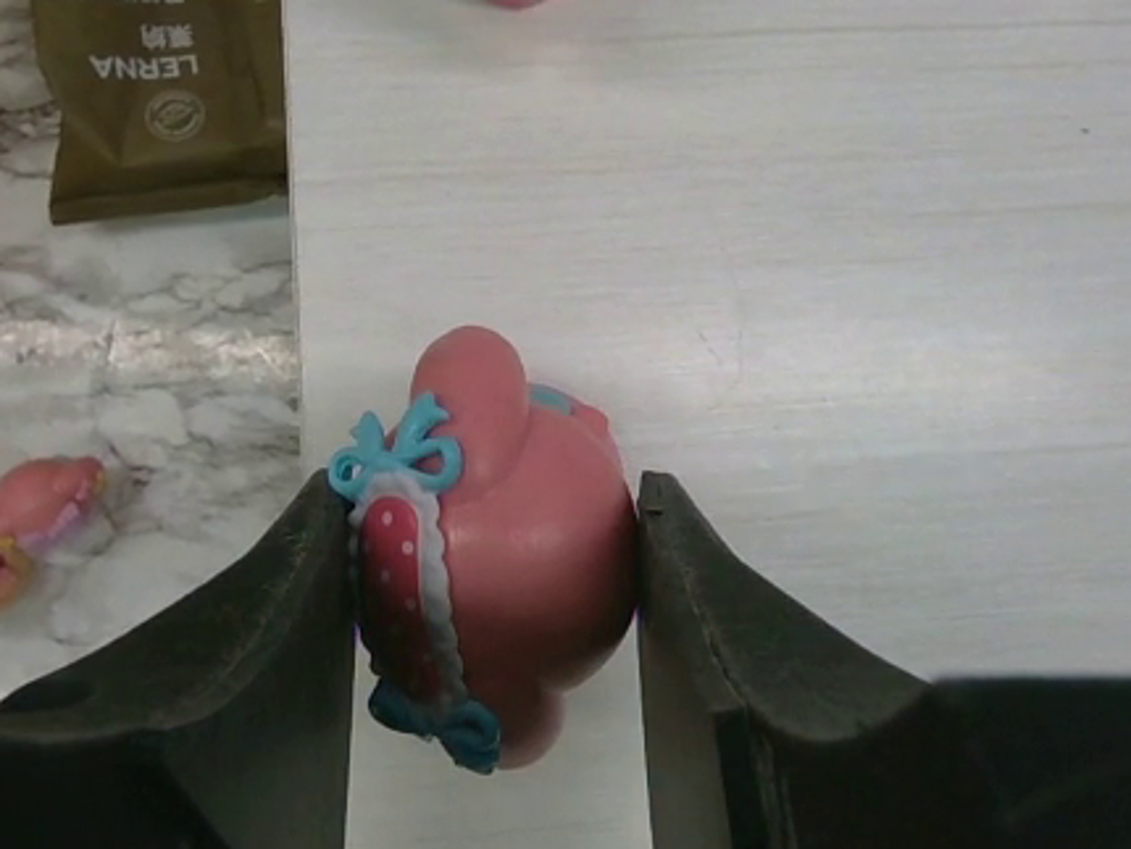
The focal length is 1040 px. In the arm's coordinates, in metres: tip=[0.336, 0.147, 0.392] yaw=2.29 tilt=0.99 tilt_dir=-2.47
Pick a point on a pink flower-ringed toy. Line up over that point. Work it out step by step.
Pink flower-ringed toy: at (493, 521)
Going straight down, the gripper lands at: (506, 494)
Gap right in the image ≈ -0.003 m
Gap up in the image ≈ -0.003 m
Image right, in the arm's axes = (cos(yaw), sin(yaw)) = (cos(2.29), sin(2.29)) = (-0.659, 0.752)
Image up, in the arm's axes = (-sin(yaw), cos(yaw)) = (-0.752, -0.659)
Move = gap right · image right + gap up · image up = -0.003 · (-0.659, 0.752) + (-0.003) · (-0.752, -0.659) = (0.004, 0.000) m
Goal = tip + move = (0.336, 0.147) + (0.004, 0.000) = (0.340, 0.147) m
Length of the move = √(0.004² + 0.000²) = 0.004 m
Already lined up (within 0.02 m)? 0.004 < 0.02, so yes
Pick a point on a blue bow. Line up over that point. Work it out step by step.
Blue bow: at (351, 469)
Going straight down, the gripper lands at: (506, 494)
Gap right in the image ≈ -0.021 m
Gap up in the image ≈ 0.004 m
Image right, in the arm's axes = (cos(yaw), sin(yaw)) = (cos(2.29), sin(2.29)) = (-0.659, 0.752)
Image up, in the arm's axes = (-sin(yaw), cos(yaw)) = (-0.752, -0.659)
Move = gap right · image right + gap up · image up = -0.021 · (-0.659, 0.752) + 0.004 · (-0.752, -0.659) = (0.011, -0.018) m
Goal = tip + move = (0.336, 0.147) + (0.011, -0.018) = (0.347, 0.129) m
Length of the move = √(0.011² + (-0.018)²) = 0.021 m
Already lined up (within 0.02 m)? 0.021 ≥ 0.02, so no
